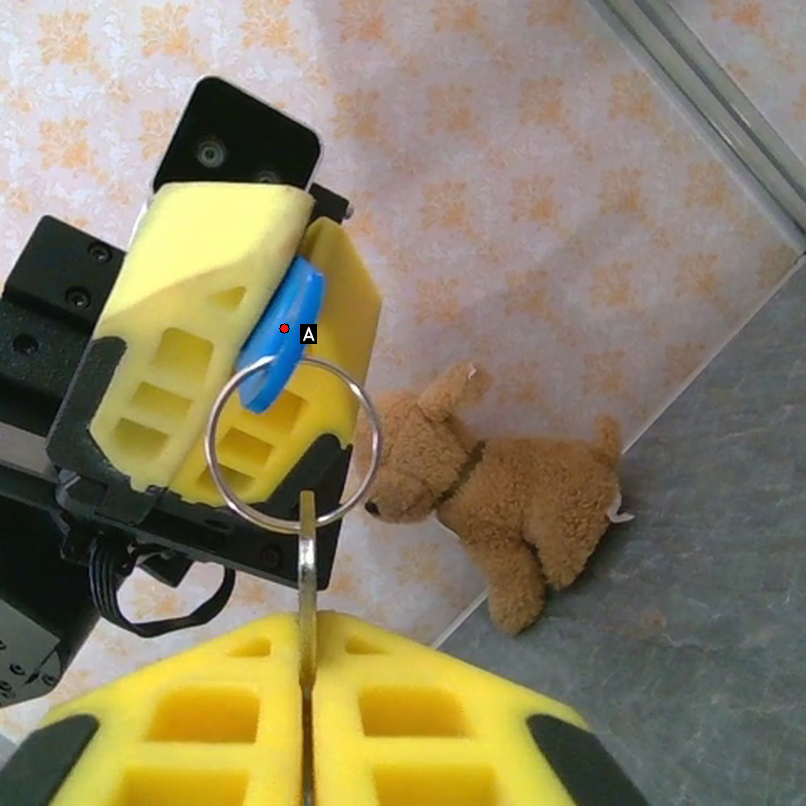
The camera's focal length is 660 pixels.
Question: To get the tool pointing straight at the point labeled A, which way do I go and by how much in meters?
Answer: left 0.004, up 0.041

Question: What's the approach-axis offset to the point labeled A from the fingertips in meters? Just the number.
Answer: 0.019

